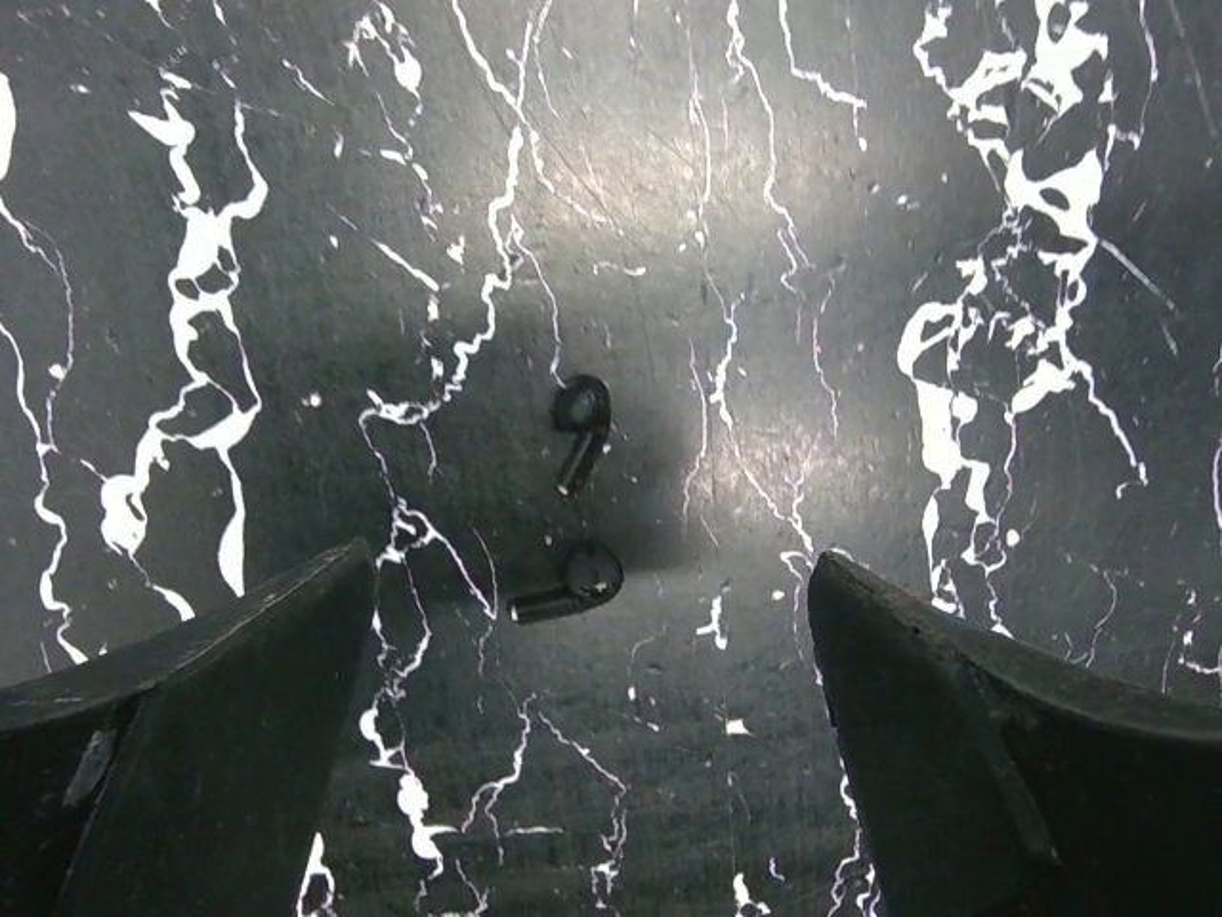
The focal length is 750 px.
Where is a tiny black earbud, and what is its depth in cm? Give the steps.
Position in the image: (592, 568)
Edges: (534, 622), (614, 556)
Span in the image = √((614 − 534)² + (622 − 556)²) = 104 px
Real span ≈ 2.9 cm
Depth = focal length × real span ÷ span in the image = 750 × 2.9 ÷ 104 = 20.9 cm
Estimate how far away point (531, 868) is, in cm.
22.6
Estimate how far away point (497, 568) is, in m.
0.20
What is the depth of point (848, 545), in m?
0.21
